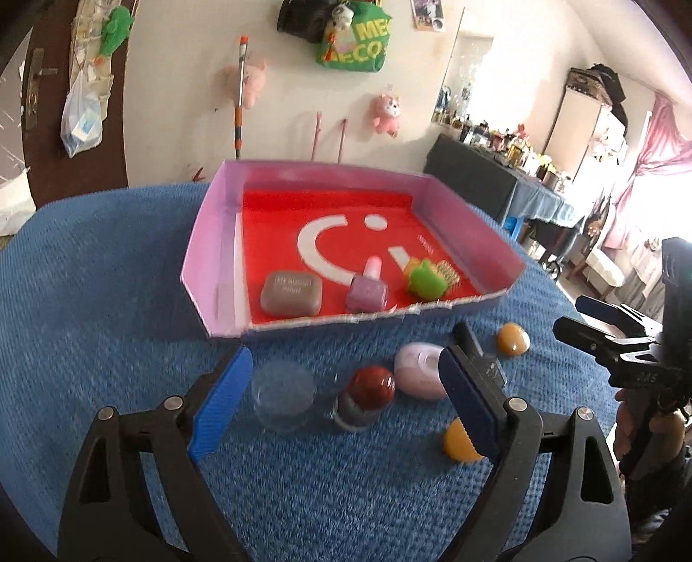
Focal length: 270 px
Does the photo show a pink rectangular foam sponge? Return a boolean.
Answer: false
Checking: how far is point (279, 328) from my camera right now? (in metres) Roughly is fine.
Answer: 0.16
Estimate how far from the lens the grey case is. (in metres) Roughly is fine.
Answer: 0.21
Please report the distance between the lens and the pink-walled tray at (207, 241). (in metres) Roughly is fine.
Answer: 0.21
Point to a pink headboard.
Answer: no pink headboard visible
